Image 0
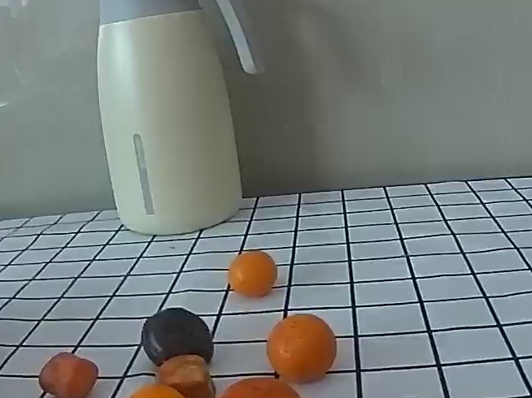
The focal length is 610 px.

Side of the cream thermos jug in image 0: left.
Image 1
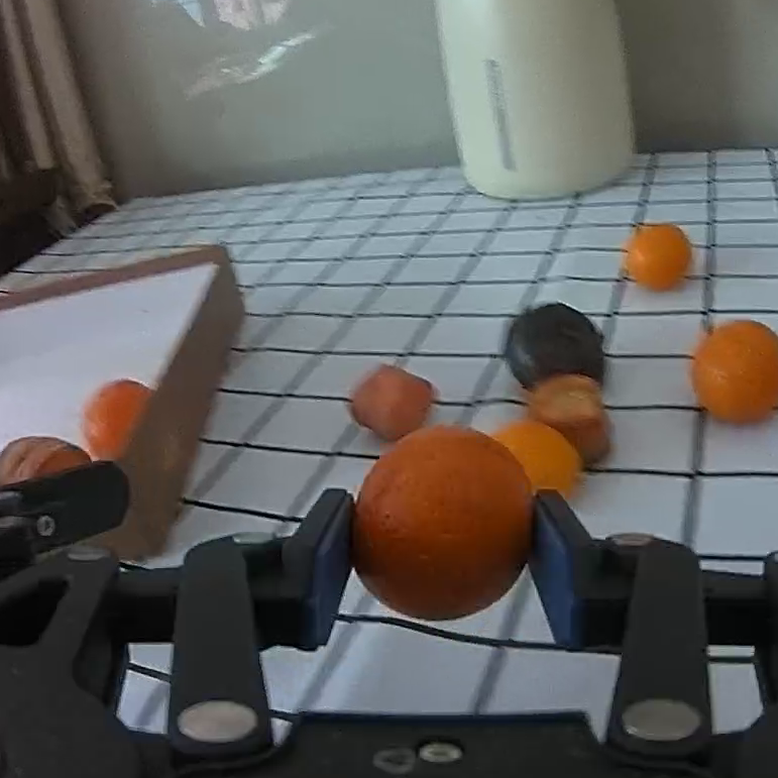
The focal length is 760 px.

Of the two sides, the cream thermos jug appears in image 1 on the right.
